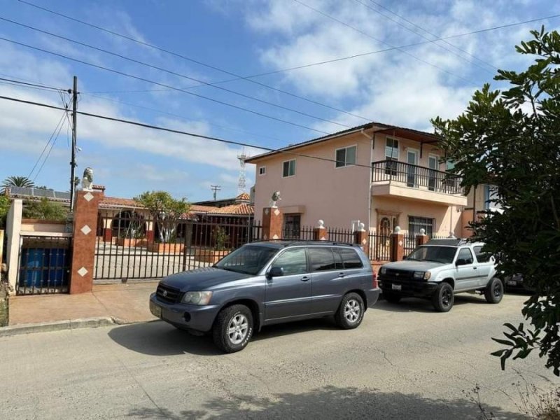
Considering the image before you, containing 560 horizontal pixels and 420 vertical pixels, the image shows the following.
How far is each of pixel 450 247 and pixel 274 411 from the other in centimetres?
940

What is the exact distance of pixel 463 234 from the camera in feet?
85.5

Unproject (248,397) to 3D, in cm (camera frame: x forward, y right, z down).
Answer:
(480, -36, 210)

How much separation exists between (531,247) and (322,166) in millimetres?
21489

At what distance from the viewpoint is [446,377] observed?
18.9 ft

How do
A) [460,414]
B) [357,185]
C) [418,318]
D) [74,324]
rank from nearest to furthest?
1. [460,414]
2. [74,324]
3. [418,318]
4. [357,185]

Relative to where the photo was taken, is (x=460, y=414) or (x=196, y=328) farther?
(x=196, y=328)

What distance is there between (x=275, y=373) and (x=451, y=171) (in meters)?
3.50

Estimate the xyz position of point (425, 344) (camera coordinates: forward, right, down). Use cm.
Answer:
(755, 255, 237)

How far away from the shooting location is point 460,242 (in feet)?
39.8

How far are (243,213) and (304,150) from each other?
9151 mm

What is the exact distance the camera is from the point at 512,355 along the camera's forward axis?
6852 millimetres

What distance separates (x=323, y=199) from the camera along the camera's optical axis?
24.0 metres

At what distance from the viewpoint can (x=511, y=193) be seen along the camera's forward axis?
3484 mm

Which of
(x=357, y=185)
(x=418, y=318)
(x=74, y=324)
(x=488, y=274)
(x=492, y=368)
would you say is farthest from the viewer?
(x=357, y=185)

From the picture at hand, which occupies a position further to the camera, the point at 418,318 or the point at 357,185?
the point at 357,185

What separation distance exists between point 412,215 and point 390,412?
19.8 metres

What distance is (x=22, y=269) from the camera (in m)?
10.4

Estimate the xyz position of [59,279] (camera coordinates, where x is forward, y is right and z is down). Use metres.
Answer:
(10.86, -5.57, 1.76)

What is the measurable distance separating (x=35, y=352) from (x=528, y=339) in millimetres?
6417

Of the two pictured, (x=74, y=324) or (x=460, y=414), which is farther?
(x=74, y=324)

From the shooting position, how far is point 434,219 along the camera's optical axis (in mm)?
24578

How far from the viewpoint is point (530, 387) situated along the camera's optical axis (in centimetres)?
546
